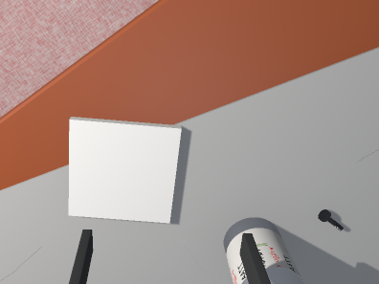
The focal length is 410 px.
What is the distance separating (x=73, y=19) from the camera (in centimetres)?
94.1

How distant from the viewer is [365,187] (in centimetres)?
32.9

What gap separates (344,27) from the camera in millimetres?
284

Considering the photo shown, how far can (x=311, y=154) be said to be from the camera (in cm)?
31.4

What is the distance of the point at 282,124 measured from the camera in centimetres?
30.4

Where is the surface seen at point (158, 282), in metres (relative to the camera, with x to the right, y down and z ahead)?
(-0.027, 0.120, 0.349)

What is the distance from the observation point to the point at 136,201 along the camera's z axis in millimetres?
311

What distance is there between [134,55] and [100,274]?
186 millimetres

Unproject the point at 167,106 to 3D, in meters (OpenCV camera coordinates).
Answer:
(-0.015, -0.025, 0.294)

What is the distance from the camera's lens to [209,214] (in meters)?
0.327

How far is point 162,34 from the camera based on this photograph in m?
0.275

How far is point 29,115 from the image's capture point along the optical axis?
0.287 meters

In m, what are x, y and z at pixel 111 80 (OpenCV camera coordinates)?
(-0.054, -0.042, 0.283)
